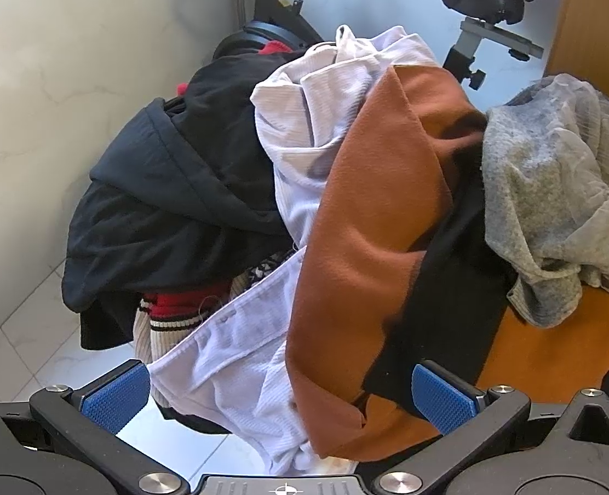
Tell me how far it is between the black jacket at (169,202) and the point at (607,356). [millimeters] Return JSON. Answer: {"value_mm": 589}
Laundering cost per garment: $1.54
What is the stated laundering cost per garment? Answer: The stated laundering cost is $1.54 per garment.
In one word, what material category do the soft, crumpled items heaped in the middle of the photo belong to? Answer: Fabric
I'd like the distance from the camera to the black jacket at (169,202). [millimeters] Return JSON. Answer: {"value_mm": 477}
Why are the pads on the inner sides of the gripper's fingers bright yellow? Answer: The pads on the gripper's fingers are blue, not yellow.
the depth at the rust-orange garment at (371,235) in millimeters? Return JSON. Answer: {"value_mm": 411}
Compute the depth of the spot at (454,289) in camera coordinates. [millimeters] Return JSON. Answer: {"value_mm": 387}
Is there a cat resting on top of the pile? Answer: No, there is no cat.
